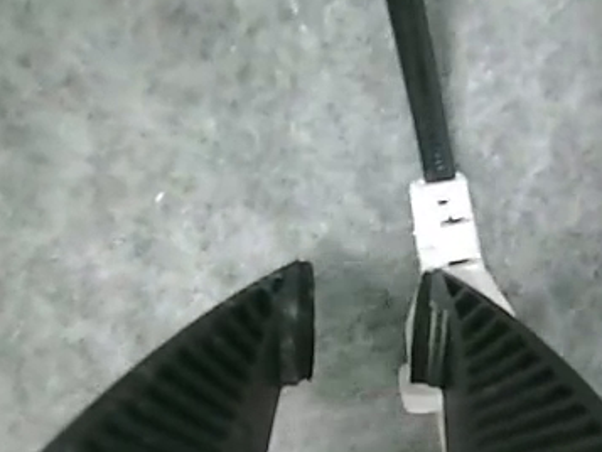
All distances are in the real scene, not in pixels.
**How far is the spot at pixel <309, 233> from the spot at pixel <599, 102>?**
roughly 0.053 m

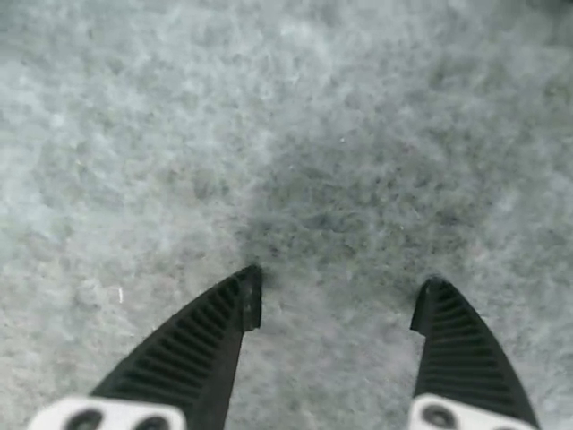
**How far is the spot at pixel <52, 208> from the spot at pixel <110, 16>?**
roughly 0.053 m

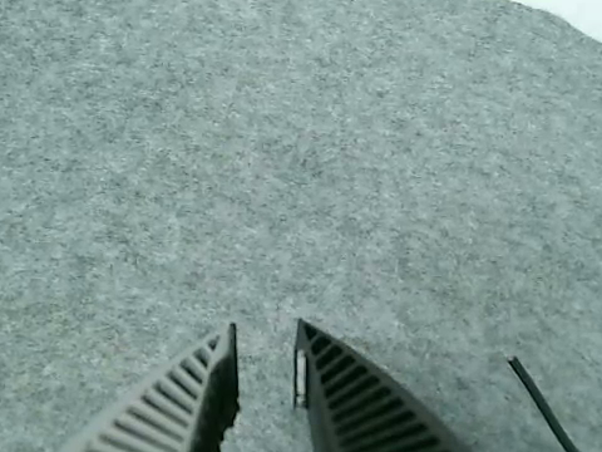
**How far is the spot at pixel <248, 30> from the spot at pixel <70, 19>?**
roughly 0.091 m

